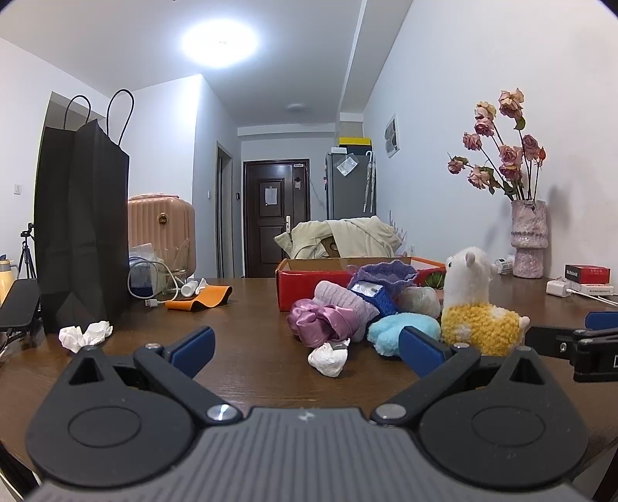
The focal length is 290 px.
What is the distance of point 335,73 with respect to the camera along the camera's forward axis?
283.2cm

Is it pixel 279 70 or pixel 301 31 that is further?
pixel 279 70

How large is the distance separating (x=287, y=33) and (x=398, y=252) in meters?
2.266

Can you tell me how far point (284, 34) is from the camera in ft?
6.769

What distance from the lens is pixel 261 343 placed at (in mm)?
350

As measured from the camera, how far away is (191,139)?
8.921 ft

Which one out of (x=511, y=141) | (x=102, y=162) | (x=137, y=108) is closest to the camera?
(x=102, y=162)

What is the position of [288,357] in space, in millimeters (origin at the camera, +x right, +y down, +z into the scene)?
(-21, 112, 309)

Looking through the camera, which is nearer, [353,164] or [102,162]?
[102,162]

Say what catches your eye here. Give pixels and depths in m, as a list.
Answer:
- lilac knit (347, 299): 0.354 m
- orange strap (201, 299): 0.538 m
- crumpled white tissue (328, 355): 0.266 m
- red box (309, 278): 0.488 m
- purple crocheted pouch (386, 272): 0.380 m
- black paper bag (83, 231): 0.328 m

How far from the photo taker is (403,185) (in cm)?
223.3

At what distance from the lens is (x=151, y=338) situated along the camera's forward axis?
1.132 ft

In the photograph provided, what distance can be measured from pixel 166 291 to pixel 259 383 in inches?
18.29

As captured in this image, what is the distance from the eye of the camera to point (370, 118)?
319.7cm

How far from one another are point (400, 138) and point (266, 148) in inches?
125.58

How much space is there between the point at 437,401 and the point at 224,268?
4.344 metres

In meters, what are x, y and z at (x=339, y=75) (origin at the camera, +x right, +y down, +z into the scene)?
(0.366, -2.128, 2.868)

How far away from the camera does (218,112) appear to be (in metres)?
3.428
